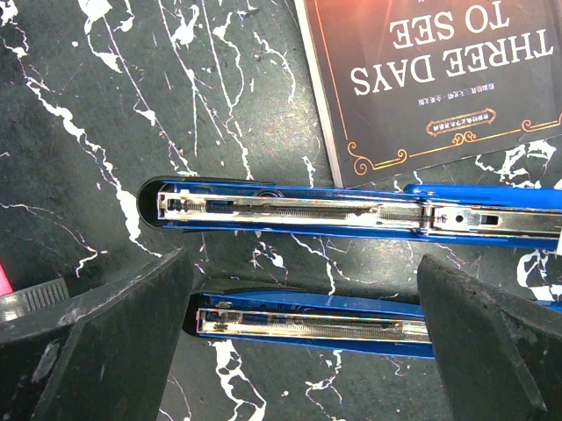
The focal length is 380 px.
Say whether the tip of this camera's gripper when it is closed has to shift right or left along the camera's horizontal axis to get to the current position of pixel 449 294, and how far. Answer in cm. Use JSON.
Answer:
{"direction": "right", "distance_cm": 4.3}

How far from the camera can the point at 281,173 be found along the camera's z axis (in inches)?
8.24

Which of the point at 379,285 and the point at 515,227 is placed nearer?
the point at 515,227

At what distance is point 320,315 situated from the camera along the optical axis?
0.197 metres

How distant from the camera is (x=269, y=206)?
0.631ft

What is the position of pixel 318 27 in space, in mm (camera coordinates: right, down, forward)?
(18, -87, 180)

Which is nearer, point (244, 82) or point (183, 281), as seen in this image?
point (183, 281)

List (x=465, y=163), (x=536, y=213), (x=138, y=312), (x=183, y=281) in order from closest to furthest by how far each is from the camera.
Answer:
(x=138, y=312) → (x=183, y=281) → (x=536, y=213) → (x=465, y=163)

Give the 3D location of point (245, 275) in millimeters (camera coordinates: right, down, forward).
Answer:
(-20, 37, 217)

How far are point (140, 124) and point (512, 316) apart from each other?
0.192m

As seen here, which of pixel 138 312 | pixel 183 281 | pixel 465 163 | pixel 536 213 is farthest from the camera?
pixel 465 163

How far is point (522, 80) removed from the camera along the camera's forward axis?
0.191m

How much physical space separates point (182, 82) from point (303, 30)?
0.069 meters

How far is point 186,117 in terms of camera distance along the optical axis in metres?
0.207

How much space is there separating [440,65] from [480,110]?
1.27 inches

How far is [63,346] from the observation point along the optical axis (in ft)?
0.247

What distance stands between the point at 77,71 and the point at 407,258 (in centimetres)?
20.5

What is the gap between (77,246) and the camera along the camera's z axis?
8.51 inches

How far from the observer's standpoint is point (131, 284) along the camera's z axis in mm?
108

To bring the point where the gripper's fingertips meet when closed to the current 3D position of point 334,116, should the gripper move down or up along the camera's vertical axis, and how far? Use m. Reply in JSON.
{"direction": "up", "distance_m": 0.065}

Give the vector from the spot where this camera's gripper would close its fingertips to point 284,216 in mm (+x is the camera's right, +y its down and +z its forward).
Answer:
(-7, -16, 43)

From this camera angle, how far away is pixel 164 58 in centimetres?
20.3

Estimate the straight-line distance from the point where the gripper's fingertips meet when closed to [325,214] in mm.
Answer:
47

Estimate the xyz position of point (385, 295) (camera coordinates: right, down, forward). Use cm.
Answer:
(6.1, 5.0, 21.7)

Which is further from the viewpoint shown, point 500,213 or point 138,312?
point 500,213

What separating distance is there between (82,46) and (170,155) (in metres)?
0.071

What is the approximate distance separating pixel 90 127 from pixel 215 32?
83 mm
